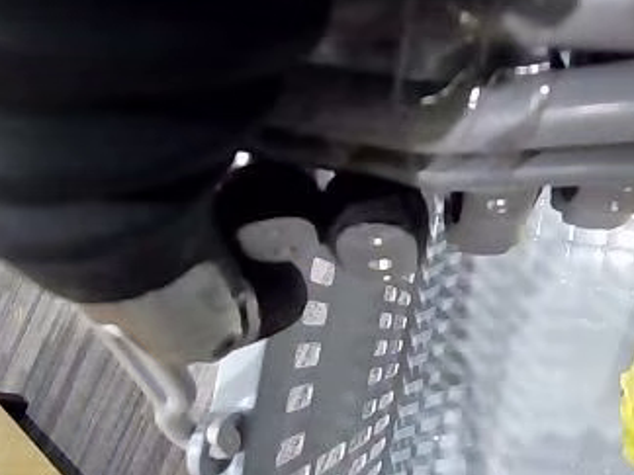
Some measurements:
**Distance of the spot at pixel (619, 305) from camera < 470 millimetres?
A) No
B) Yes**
B)

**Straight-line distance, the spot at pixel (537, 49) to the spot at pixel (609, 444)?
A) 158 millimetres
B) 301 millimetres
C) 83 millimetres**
B)

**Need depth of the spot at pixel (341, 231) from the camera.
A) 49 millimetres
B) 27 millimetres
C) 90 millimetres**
C)

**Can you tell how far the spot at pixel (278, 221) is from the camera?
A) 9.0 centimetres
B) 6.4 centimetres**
A)

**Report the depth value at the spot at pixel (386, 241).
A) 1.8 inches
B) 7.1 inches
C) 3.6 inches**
C)

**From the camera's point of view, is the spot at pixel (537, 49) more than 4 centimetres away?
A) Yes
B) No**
A)

